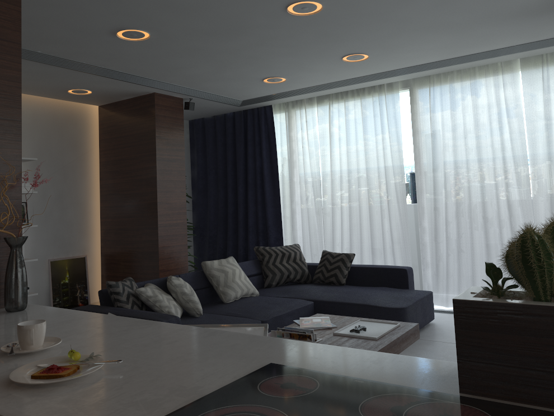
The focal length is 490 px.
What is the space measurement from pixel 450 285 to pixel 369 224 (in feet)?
3.74

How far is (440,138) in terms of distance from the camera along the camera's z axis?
544 centimetres

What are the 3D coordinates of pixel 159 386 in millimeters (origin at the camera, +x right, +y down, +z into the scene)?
(-289, 437, 1259)

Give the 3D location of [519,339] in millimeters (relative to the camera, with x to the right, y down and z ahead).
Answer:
(505, 271, 1061)

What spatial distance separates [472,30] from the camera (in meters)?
3.97

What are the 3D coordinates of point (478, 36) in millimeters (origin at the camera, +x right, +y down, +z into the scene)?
(1716, -1462, 4114)

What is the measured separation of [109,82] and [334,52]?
7.75 feet

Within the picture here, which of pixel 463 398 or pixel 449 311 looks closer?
pixel 463 398

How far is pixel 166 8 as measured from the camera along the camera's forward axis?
127 inches

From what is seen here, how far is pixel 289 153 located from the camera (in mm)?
6536

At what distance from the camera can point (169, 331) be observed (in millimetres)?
1808

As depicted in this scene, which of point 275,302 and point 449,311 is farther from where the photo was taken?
point 449,311

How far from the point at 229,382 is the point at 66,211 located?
5263mm

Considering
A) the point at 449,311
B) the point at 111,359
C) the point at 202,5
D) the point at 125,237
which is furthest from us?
the point at 125,237

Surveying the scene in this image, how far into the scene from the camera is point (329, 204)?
20.7ft

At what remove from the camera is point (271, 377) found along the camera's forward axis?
4.20ft

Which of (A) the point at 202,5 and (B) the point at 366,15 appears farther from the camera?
(B) the point at 366,15

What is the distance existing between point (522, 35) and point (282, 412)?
4194 millimetres

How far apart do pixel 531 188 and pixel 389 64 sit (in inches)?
73.8

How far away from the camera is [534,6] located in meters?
3.51

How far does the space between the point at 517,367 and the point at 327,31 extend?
3262 millimetres

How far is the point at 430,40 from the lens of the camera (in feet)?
13.7

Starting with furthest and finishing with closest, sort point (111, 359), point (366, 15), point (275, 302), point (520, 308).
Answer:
point (275, 302), point (366, 15), point (111, 359), point (520, 308)
